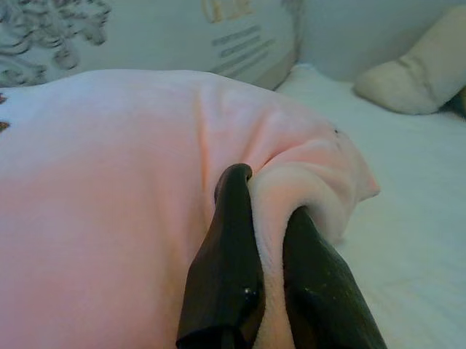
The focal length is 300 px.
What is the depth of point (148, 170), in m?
0.103
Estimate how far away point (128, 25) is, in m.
0.352
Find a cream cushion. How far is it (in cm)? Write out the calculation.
Location: (414, 68)
Opposite edges: (410, 48), (448, 100)
Apparent size = √((448 - 410)² + (100 - 48)²) = 64 px
Actual size ≈ 17.6 cm
Distance from the camera = focal length · actual size / apparent size = 300 · 17.6 / 64 = 82.5 cm
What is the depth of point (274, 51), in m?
0.829
